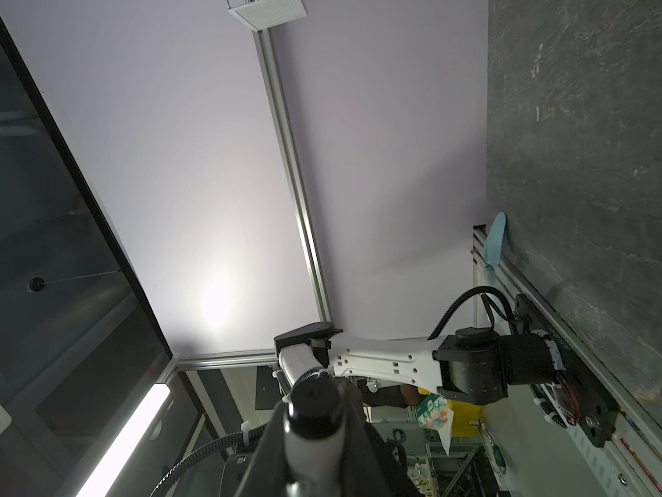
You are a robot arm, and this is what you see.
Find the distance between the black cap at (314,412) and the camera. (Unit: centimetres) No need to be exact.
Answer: 6
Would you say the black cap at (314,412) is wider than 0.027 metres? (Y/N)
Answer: N
